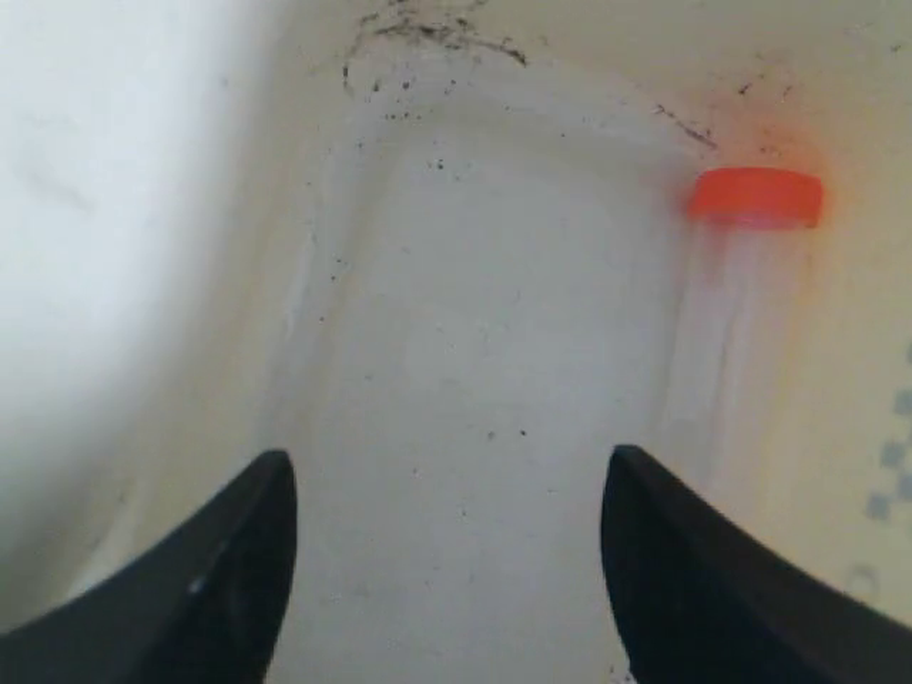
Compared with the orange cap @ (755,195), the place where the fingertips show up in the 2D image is lower.
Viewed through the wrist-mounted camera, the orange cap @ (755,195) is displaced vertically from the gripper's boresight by 1.2in up.
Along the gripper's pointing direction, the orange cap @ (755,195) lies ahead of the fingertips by 4.3in.
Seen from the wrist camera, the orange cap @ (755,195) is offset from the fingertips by 3.5in to the right.
